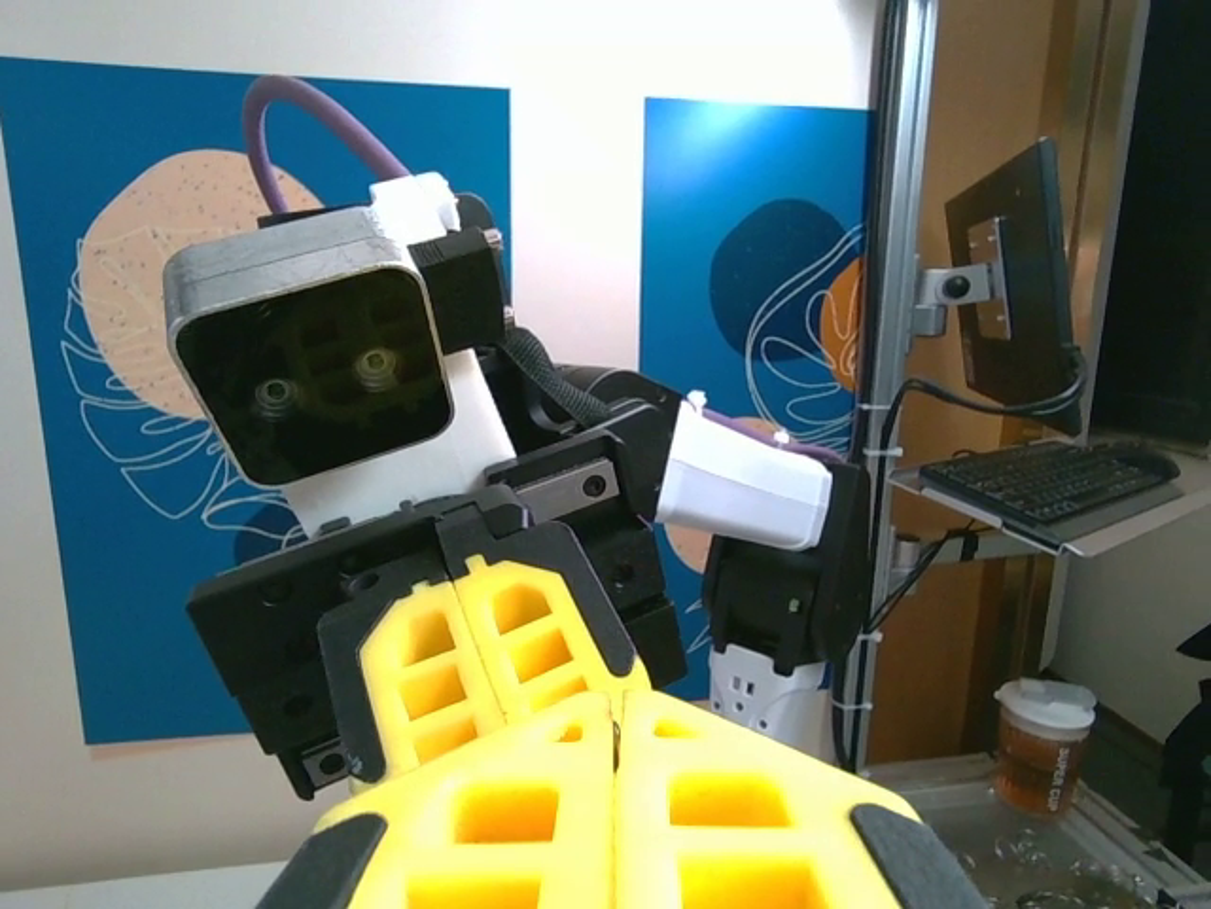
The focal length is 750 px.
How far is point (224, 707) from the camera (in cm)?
73.2
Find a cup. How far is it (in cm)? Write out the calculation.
Position in the image: (1045, 714)
Endpoints: (1032, 812), (1048, 683)
Size in pixels = √((1048 - 1032)² + (812 - 683)²) = 130 px
Real size ≈ 14.8 cm
Depth = focal length · real size / size in pixels = 750 · 14.8 / 130 = 85.4 cm
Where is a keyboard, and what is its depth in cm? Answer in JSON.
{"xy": [1045, 483], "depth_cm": 73.7}
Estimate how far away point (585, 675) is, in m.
0.12
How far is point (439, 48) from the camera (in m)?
0.64
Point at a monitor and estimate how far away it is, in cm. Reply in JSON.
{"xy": [1007, 218], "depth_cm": 65.6}
